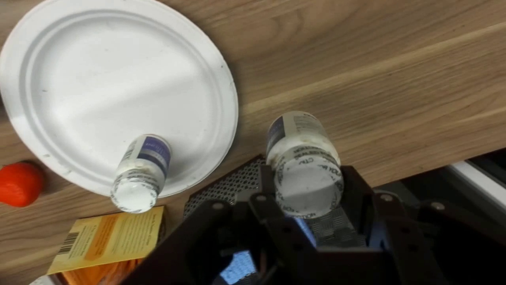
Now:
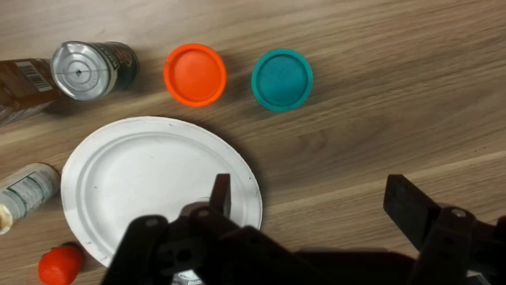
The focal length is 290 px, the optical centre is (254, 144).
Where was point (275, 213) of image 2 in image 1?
[252, 112]
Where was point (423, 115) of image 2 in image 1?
out of view
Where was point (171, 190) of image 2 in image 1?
[135, 90]
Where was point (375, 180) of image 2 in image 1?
[355, 68]
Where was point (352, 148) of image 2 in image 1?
[331, 31]
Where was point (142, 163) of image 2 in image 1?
[96, 58]
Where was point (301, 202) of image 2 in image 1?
[278, 97]
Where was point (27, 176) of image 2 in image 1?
out of view
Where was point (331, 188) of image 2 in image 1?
[309, 80]
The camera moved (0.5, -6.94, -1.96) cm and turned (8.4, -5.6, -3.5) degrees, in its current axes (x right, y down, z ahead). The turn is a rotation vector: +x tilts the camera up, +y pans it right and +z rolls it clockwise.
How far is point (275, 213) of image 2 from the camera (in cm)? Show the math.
In image 1: (252, 112)
Lens distortion: small
Corrected for the turn = (252, 112) rotated by (-8.4, 5.6, 3.5) degrees = (281, 155)
Shift in y = 155 - 213 = -58 px
Pixels from centre = 155 - 144 = 11 px
Depth = (focal length * move down - pixels from centre * move ahead) / shift = (290 * (-6.94) - 11 * (-1.96)) / (-58) = (-2012.6 - (-21.56)) / (-58) = -1991.04 / (-58) = 34.3 cm
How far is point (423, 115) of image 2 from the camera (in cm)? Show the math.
In image 1: out of view, so can't triangulate
Estimated depth ≈ 30.3 cm
